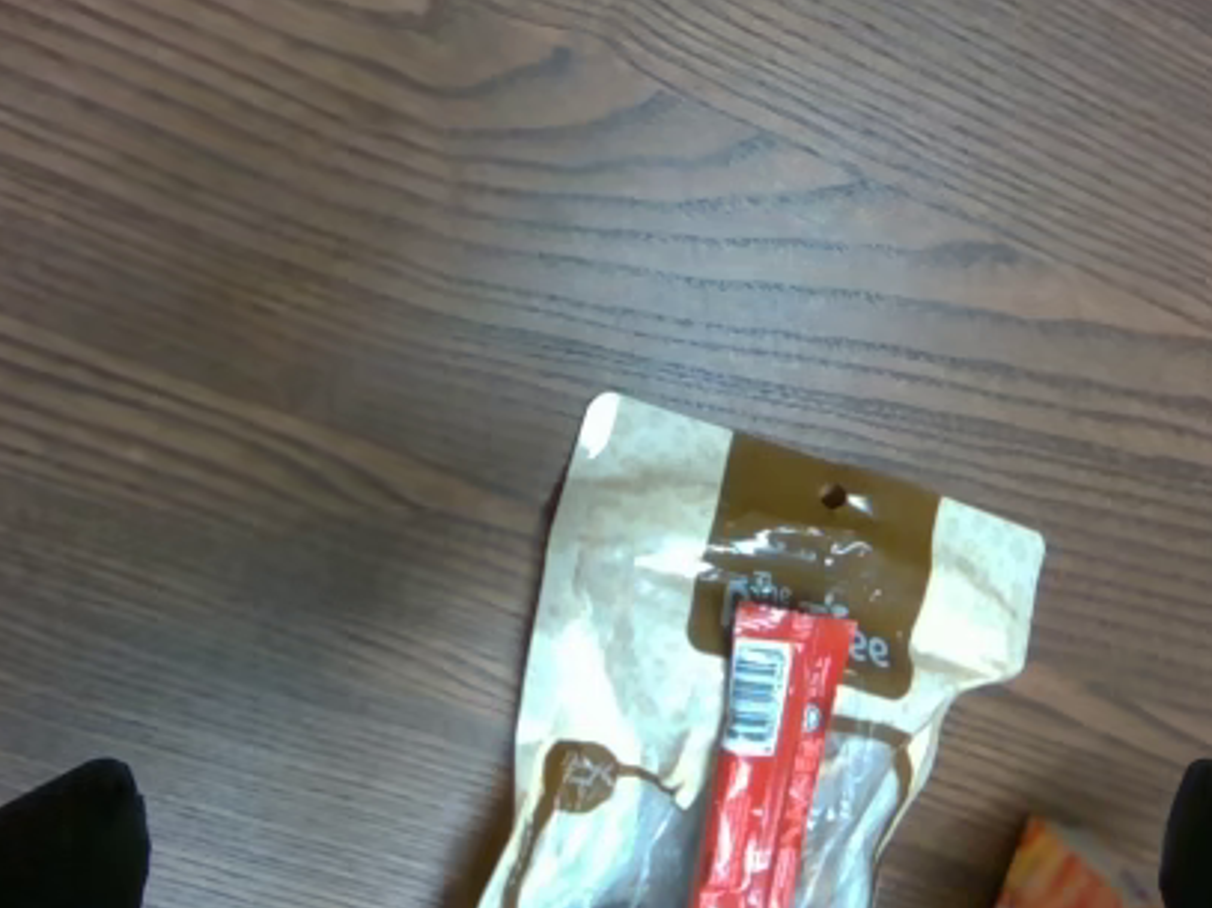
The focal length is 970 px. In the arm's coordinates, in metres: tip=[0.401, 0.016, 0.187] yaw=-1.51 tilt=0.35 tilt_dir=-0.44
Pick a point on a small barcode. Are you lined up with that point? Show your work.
Small barcode: at (757, 683)
Going straight down, the gripper lands at: (523, 489)
Offset right in the image ≈ 0.060 m
Offset up in the image ≈ -0.049 m
Image right, in the arm's axes = (cos(yaw), sin(yaw)) = (cos(-1.51), sin(-1.51)) = (0.061, -0.998)
Image up, in the arm's axes = (-sin(yaw), cos(yaw)) = (0.998, 0.061)
Move = offset right × image right + offset up × image up = 0.060 × (0.061, -0.998) + (-0.049) × (0.998, 0.061) = (-0.045, -0.063) m
Target = tip + move = (0.401, 0.016) + (-0.045, -0.063) = (0.356, -0.047) m
Distance to move = √((-0.045)² + (-0.063)²) = 0.077 m
Lined up (within 0.02 m)? 0.077 ≥ 0.02, so no
